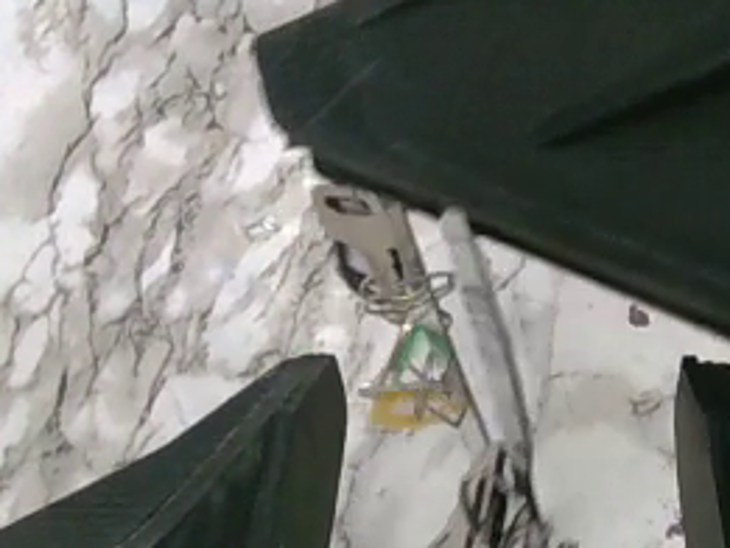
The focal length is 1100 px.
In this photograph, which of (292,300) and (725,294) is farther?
(292,300)

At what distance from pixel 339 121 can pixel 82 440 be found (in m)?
0.269

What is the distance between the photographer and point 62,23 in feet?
1.360

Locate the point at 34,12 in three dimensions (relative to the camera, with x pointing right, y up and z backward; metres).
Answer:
(-0.116, 0.094, -0.414)

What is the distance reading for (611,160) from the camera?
0.118 meters

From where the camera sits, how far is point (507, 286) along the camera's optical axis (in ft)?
1.326

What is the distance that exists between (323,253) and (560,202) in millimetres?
283

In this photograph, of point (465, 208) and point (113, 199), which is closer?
point (465, 208)

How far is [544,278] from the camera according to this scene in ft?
1.333

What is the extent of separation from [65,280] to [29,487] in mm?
68

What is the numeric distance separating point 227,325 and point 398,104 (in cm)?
27.0

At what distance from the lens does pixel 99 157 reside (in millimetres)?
401

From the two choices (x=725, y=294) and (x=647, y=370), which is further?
(x=647, y=370)

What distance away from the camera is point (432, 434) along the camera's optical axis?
0.385 metres

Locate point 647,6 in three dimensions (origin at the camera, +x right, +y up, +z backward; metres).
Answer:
(0.031, 0.030, -0.118)

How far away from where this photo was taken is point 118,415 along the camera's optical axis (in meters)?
0.377

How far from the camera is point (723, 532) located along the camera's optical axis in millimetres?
106

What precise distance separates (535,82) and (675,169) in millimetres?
19

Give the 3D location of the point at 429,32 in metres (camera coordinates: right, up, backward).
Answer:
(0.007, 0.028, -0.125)

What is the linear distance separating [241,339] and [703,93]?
0.945 feet

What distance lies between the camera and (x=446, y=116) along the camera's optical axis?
0.124 m
